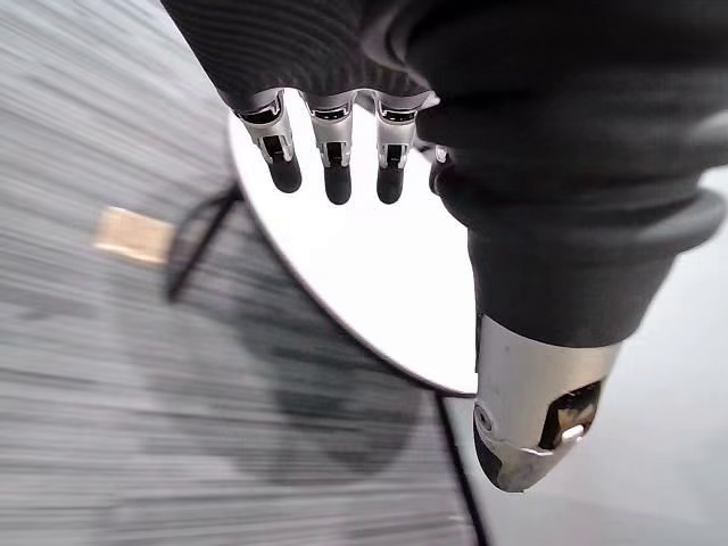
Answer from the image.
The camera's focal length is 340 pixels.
- Estimate how far from the lens the spot at <54, 116> is. Measure in cm.
= 72.3
- What depth does the camera see the spot at <466, 166> at, in cm?
= 7.2
- How far back from the lens is the spot at <510, 425>, in cm?
= 11.8
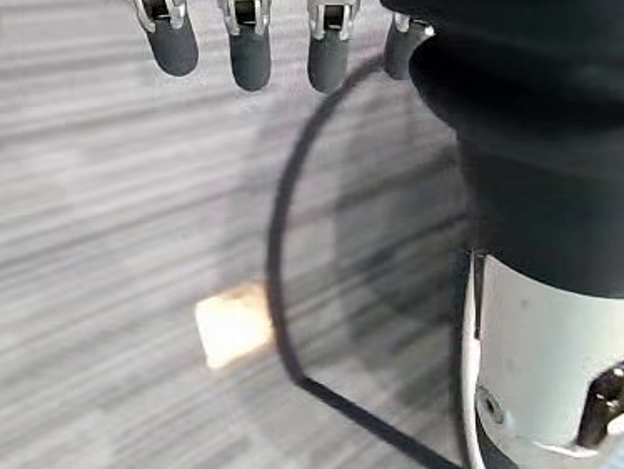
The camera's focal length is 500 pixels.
- Estimate how far from the lens the spot at <75, 204> is. Measure in cm.
= 59.8
- What depth does the camera see the spot at <161, 319> at, in cm?
= 68.3
- How far back from the lens is the spot at <82, 92>, in cm?
= 58.0
